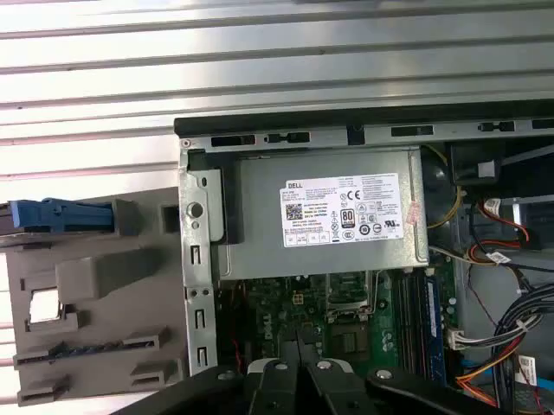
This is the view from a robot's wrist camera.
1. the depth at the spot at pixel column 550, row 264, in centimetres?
30.5 centimetres.
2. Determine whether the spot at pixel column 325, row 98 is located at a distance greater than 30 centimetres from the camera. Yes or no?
yes
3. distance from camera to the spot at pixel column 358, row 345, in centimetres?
It's about 35.6 centimetres away.
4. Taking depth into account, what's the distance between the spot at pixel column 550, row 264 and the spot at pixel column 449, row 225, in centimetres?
Around 9.4 centimetres, point to point.
